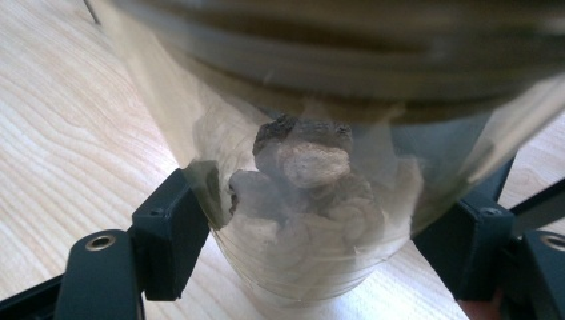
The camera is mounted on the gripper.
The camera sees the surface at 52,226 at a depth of 0.18m.
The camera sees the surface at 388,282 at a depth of 0.17m.
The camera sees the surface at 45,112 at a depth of 0.23m.
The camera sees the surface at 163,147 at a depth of 0.22m.
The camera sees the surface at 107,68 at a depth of 0.26m.
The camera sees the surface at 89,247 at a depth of 0.06m.
